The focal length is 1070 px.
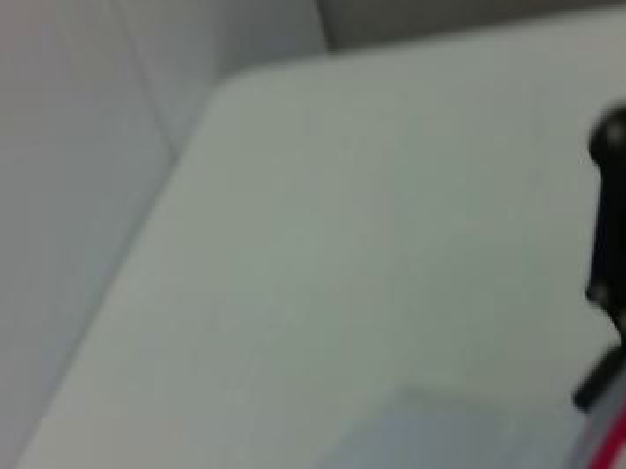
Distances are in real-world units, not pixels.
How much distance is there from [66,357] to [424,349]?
188 mm

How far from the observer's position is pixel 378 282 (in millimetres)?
554

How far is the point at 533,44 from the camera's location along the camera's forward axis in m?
0.69

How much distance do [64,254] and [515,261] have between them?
23.0 centimetres

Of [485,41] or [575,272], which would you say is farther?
[485,41]

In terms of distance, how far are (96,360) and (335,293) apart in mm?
134

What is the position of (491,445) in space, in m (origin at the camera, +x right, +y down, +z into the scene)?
(0.075, 0.089, 0.454)

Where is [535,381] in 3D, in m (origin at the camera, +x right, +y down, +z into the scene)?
(0.097, 0.065, 0.474)

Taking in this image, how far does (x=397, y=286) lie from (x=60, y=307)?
0.17 metres

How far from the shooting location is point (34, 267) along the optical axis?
53.0cm

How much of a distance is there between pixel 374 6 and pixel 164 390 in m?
0.46

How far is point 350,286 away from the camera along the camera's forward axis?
55.8 centimetres

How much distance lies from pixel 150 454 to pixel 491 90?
1.014 feet

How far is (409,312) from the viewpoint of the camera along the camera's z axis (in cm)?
53.0

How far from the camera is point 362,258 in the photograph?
1.880ft

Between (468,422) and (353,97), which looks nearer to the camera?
(468,422)

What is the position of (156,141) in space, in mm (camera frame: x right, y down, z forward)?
(-95, -56, 649)

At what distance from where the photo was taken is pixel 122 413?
0.53 metres

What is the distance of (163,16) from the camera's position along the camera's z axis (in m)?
0.66

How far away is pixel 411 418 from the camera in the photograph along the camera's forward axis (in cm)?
47.8
